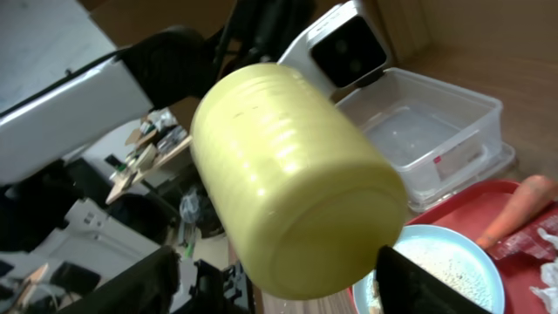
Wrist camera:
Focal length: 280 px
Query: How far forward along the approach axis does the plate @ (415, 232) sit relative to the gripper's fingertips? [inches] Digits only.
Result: 11.2
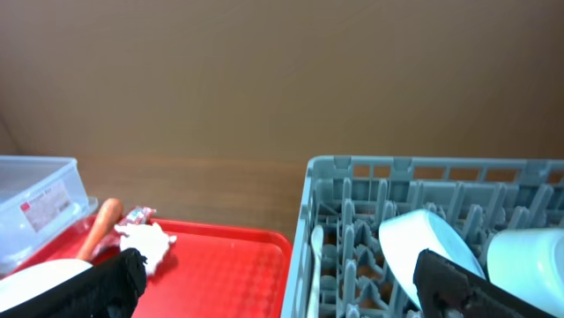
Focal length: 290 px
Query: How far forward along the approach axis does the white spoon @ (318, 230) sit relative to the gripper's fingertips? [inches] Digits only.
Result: 10.3
